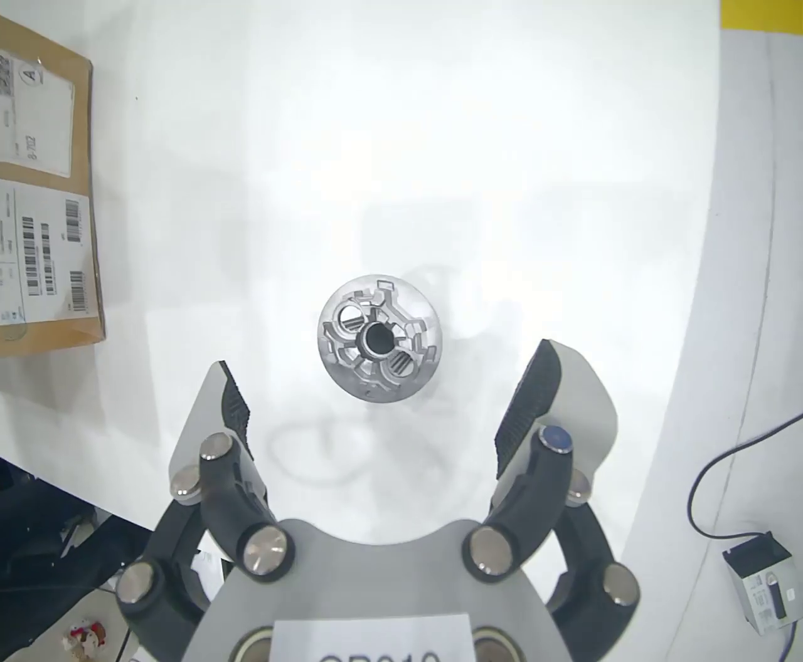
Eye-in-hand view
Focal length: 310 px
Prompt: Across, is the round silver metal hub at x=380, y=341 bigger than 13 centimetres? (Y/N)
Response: N

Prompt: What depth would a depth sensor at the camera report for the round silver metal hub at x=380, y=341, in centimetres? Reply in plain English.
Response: About 13.3 centimetres from the camera.

